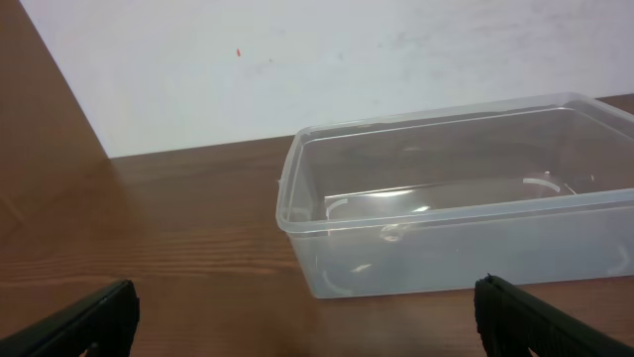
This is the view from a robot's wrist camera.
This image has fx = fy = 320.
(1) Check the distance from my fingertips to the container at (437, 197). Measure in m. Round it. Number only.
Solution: 0.33
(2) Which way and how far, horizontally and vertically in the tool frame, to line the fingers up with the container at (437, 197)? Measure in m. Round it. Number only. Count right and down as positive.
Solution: 0.14, 0.12
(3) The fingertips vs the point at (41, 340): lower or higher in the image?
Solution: higher
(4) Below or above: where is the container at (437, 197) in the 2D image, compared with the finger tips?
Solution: above
